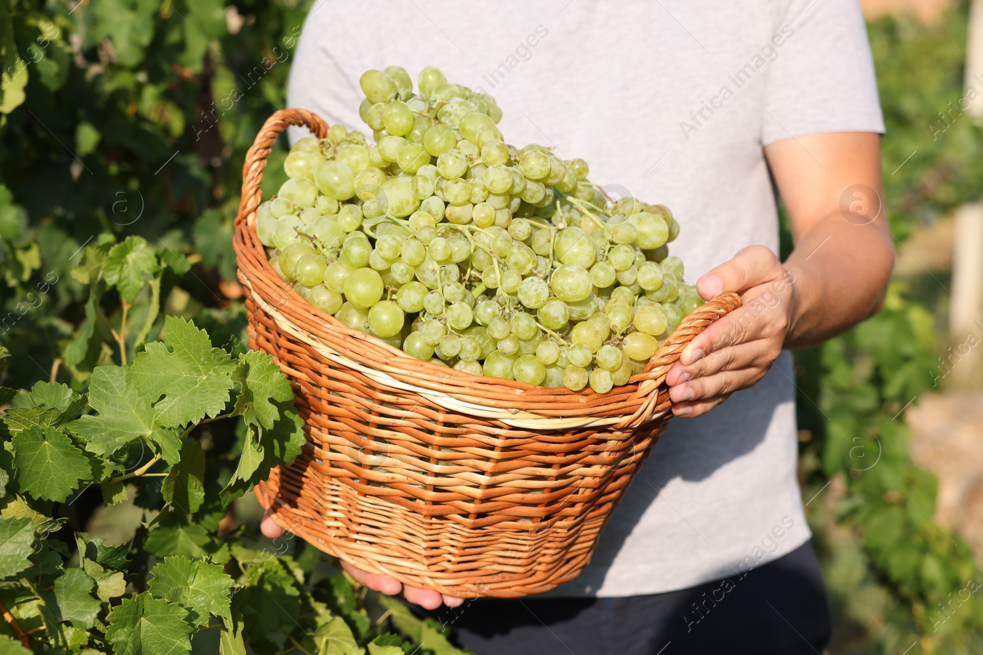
distance between the wicker basket seen at [440, 443] and the basket handle seen at [676, 350]:
0.183 m
nearer item, the basket handle seen at [676, 350] vs pixel [630, 11]:
the basket handle seen at [676, 350]
the wicker basket seen at [440, 443]-to-pixel [564, 24] depth gap:
0.253 m
